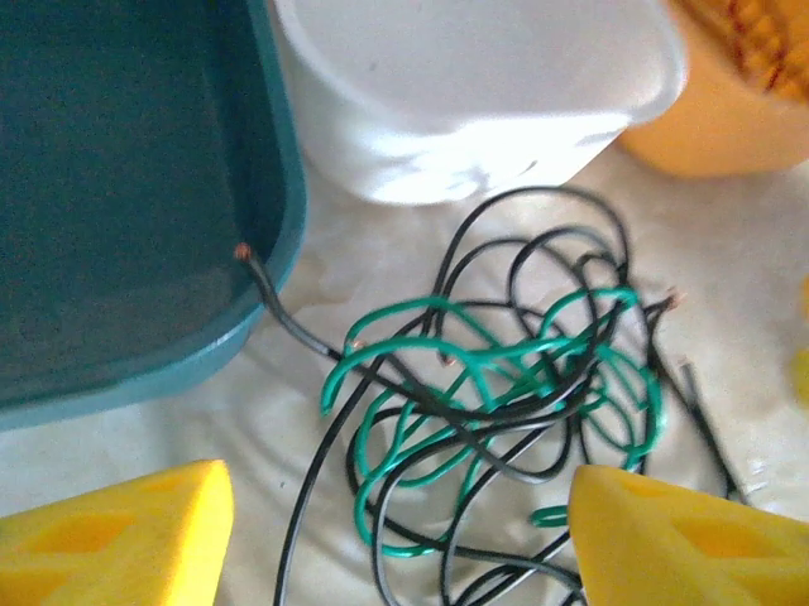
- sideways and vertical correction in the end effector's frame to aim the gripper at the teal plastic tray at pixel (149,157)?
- Left 9.8 cm / up 4.0 cm.
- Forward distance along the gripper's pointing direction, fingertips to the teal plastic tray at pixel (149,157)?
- Roughly 12.9 cm.
